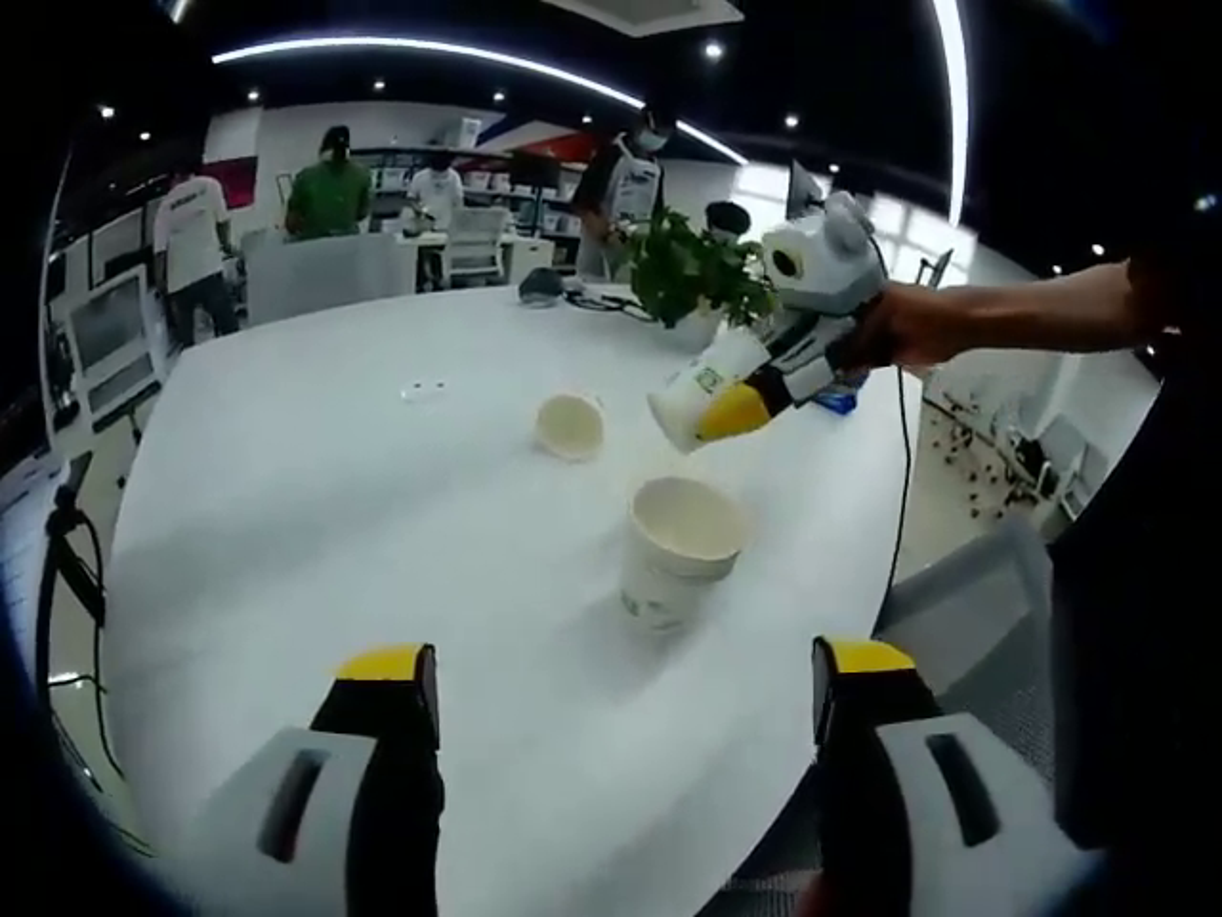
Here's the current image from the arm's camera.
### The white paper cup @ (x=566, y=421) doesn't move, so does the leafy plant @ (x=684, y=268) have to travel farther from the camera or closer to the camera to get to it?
closer

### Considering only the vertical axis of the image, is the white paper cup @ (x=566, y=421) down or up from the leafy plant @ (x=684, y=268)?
down

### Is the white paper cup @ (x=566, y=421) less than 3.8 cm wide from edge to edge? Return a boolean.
false

